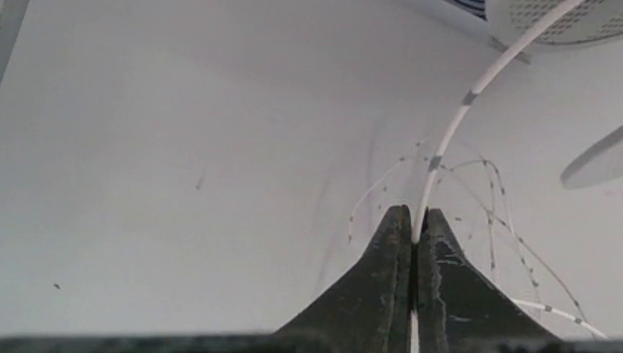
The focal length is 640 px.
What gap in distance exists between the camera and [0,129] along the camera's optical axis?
1.701 feet

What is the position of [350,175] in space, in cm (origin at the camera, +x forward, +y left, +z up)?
(43.4, -2.8, 0.1)

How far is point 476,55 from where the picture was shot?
409 mm

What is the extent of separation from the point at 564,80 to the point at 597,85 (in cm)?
2.1

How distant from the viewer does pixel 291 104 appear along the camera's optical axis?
448 millimetres

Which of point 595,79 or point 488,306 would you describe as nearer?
point 488,306

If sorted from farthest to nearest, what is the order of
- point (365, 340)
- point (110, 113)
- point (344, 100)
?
point (110, 113) → point (344, 100) → point (365, 340)

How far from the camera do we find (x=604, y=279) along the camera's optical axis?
0.38m

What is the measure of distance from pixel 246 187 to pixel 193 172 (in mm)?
41

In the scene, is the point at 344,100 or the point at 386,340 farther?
the point at 344,100

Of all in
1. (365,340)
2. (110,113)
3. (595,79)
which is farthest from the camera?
(110,113)

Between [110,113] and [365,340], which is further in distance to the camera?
[110,113]

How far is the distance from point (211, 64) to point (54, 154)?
0.449 feet

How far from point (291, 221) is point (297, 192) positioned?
0.02 metres

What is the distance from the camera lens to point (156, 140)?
1.571 ft

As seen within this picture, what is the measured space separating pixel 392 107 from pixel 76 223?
24.5 centimetres

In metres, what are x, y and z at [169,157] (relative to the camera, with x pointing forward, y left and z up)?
(0.475, 0.097, 0.014)

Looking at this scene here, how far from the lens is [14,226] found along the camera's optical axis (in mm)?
513

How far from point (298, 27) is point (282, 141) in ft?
0.26

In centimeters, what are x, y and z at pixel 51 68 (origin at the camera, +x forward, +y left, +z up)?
(50.7, 18.9, 8.1)

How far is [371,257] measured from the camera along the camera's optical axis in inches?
4.29

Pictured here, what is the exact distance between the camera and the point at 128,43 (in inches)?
19.20

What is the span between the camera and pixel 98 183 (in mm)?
492
